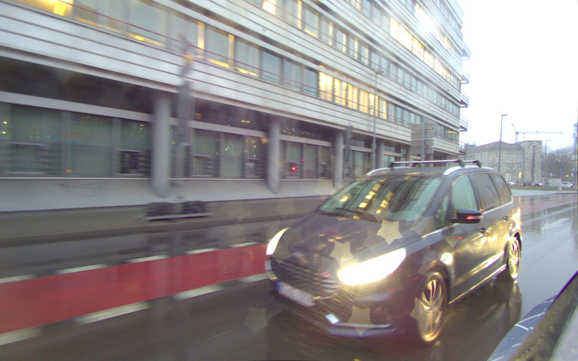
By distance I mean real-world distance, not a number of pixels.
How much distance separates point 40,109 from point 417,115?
27.8 m

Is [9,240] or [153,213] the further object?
[153,213]

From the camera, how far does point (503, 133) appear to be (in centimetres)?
3347

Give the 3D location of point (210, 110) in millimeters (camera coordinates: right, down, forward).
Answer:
(-3460, -2989, 13943)

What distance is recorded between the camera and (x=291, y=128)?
17714 millimetres

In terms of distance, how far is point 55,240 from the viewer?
6.93 m

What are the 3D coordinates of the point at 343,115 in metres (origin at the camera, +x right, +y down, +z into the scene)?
(3.80, -3.83, 19.28)

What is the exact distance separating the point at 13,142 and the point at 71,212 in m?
2.67

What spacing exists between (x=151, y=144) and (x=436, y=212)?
444 inches

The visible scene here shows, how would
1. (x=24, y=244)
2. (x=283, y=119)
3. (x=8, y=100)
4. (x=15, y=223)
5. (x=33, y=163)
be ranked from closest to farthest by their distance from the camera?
1. (x=24, y=244)
2. (x=15, y=223)
3. (x=8, y=100)
4. (x=33, y=163)
5. (x=283, y=119)

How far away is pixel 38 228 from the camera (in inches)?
289

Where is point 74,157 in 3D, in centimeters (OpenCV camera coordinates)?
(-725, -64, 1031)

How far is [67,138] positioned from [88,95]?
5.37 feet

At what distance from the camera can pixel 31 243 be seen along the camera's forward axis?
21.8 feet

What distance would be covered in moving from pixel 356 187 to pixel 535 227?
29.3 ft

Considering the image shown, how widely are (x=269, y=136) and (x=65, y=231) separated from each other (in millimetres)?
10289

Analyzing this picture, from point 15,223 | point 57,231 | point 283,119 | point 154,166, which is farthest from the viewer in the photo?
point 283,119

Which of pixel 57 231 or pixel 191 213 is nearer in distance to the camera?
pixel 57 231

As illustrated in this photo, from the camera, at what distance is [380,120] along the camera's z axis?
22590 mm

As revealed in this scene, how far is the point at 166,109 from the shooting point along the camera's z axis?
11554mm

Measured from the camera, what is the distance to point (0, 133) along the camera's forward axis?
9.13 metres

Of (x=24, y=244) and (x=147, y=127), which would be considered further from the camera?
(x=147, y=127)

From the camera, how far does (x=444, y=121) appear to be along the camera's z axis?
3346cm
